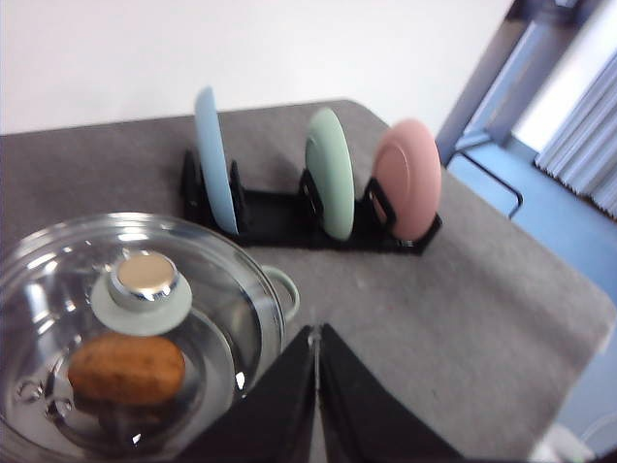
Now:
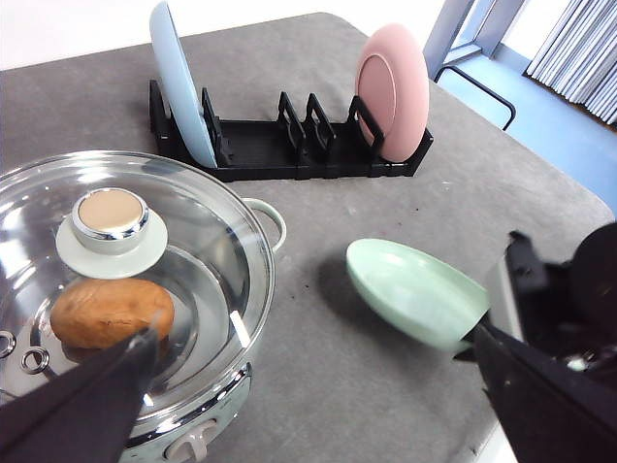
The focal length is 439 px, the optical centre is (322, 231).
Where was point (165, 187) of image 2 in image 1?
[194, 253]
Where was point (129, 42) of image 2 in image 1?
[169, 113]
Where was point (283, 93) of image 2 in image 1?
[305, 170]
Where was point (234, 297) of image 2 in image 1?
[243, 363]
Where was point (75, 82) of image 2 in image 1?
[115, 145]
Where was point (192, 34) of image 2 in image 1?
[226, 110]
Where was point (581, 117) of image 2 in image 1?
[587, 209]
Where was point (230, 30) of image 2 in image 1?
[260, 109]
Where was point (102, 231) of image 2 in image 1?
[136, 291]
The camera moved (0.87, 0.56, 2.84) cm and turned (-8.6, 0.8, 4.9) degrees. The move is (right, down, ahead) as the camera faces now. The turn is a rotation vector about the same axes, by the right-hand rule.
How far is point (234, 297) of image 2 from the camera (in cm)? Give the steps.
Match in image 1: (243, 363)
Lens distortion: small
Without the rotation = (243, 363) rotated by (8.6, -0.8, -4.9) degrees = (248, 300)
Disparity in x = 248 - 234 = 14 px
Pixels from centre = 248 - 322 = -74 px
Depth = (focal length * move right - pixels from centre * move ahead) / disparity = (439 * 0.87 - (-74) * 2.84) / 14 = (381.93 - (-210.16)) / 14 = 592.09 / 14 = 42.3 cm
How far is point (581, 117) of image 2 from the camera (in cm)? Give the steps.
Match in image 1: (587, 209)
Lens distortion: small
Without the rotation = (587, 209) rotated by (8.6, -0.8, -4.9) degrees = (579, 120)
Disparity in y = 120 - 117 = 3 px, too small to triangulate
Depth ~ 332.0 cm
